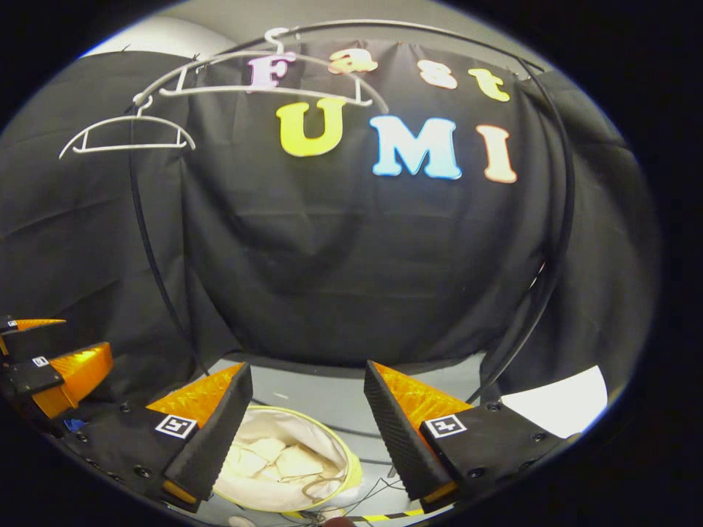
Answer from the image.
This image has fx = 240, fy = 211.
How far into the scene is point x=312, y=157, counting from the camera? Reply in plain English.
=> Approximately 78.0 centimetres.
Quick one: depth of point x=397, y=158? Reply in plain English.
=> Maybe 76.0 centimetres.
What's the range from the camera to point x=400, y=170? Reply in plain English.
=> Roughly 77.5 centimetres.
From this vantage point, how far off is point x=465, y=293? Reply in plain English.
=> Approximately 92.5 centimetres.
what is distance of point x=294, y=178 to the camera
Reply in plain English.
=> 81.1 centimetres.
